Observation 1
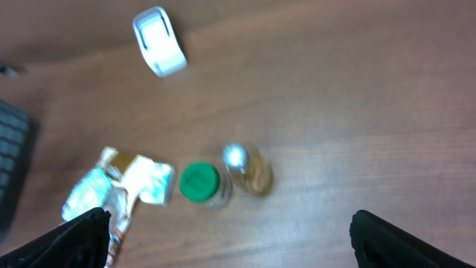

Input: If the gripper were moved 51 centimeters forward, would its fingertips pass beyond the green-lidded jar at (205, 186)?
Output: Yes
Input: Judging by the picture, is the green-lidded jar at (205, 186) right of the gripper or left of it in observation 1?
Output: left
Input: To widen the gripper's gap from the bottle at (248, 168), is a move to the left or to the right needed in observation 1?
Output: left
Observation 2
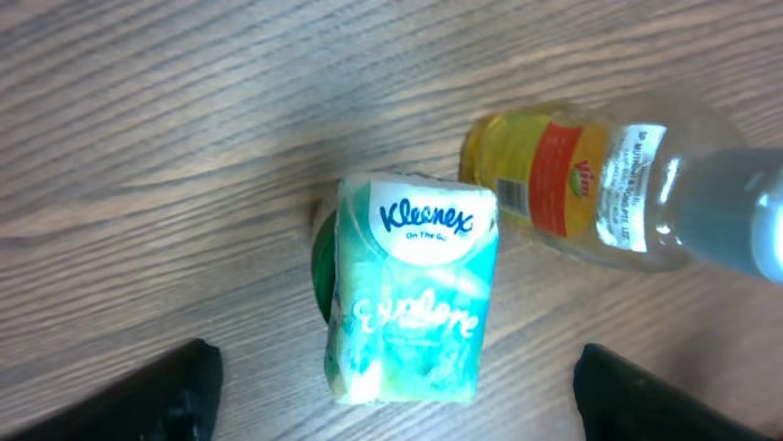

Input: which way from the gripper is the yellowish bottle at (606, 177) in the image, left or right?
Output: right
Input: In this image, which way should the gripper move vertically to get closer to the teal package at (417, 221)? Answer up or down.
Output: up
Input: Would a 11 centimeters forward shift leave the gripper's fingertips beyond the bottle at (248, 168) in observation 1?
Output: No
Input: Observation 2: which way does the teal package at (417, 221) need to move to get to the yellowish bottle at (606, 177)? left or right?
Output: right
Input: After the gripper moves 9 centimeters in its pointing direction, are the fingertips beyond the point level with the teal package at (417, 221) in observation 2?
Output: Yes
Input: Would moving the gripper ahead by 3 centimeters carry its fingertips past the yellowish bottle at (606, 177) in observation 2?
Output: No
